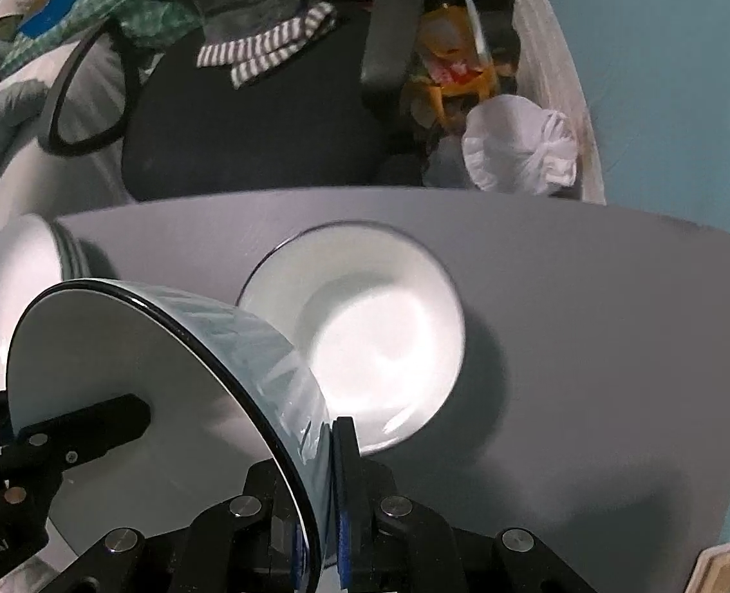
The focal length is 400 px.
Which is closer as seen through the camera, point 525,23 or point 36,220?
point 36,220

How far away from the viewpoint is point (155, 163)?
54.7cm

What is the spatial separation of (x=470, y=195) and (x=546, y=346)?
101 millimetres

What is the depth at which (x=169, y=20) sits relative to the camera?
1.012 meters

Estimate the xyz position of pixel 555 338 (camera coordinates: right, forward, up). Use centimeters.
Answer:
(11.3, 21.5, -2.2)

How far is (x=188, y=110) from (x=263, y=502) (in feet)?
2.127

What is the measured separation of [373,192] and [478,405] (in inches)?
5.67

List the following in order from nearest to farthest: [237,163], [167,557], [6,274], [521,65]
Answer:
[167,557]
[6,274]
[237,163]
[521,65]

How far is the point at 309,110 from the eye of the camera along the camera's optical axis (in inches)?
20.10

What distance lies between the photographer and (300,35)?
508mm

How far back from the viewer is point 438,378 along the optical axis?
18.3cm

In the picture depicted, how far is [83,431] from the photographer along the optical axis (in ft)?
0.300

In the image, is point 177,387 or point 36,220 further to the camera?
point 36,220

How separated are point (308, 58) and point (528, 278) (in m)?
0.494

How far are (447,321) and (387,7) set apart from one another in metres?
0.345

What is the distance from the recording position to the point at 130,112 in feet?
1.906

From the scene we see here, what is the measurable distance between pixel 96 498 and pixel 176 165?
0.556 m

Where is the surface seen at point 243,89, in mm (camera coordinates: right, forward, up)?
(-178, 539, 327)

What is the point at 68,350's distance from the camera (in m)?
0.096

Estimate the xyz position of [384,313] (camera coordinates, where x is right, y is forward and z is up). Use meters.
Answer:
(0.011, 0.223, -0.010)

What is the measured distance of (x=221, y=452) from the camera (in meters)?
0.125

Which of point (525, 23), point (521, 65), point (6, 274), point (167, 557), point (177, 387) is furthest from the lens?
point (521, 65)

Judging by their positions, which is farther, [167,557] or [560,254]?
[560,254]
